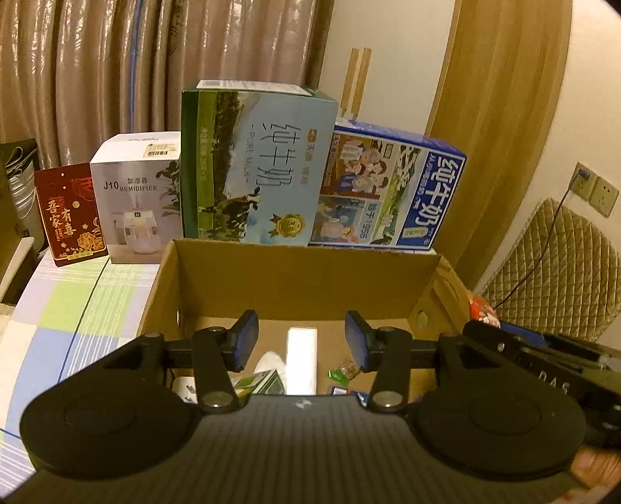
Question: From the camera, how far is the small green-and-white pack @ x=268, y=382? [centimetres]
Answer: about 24.0 cm

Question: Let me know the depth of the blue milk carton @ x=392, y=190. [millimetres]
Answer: about 490 mm

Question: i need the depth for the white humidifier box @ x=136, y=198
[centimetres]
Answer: about 35.1 cm

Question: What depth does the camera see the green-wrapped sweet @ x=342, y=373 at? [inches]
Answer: about 12.8 in

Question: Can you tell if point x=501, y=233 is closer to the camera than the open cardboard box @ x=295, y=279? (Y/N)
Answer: N

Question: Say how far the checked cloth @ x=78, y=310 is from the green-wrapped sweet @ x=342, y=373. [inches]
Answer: about 14.9 in

